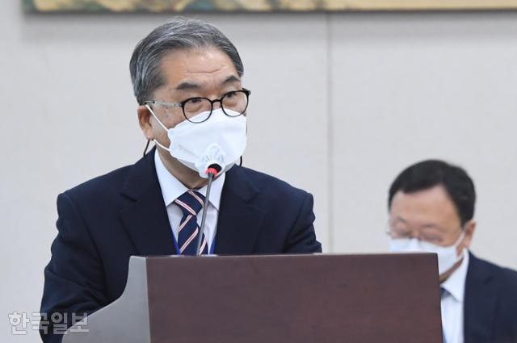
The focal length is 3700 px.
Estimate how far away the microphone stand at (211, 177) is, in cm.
485.0
